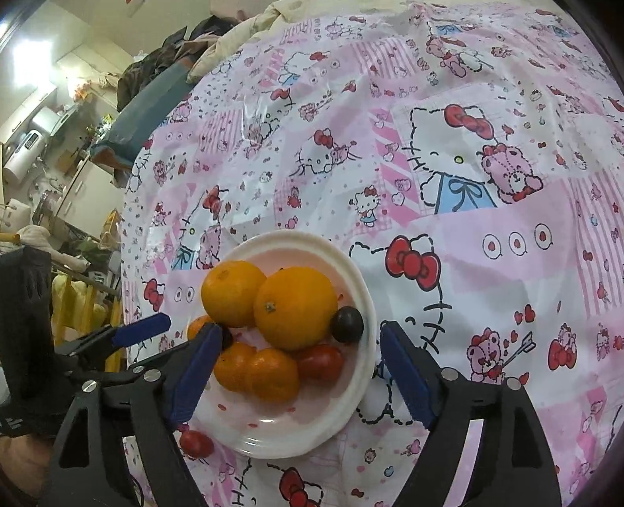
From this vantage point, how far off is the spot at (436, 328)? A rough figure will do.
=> That's 14 centimeters.
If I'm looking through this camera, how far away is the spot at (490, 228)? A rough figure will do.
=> It's roughly 14 centimeters from the lens.
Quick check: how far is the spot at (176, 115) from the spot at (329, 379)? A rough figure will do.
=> Best guess: 54 centimeters.
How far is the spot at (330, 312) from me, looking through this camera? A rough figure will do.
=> The depth is 16 centimeters.
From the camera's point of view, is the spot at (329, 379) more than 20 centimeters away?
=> nope
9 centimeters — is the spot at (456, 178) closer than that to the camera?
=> nope
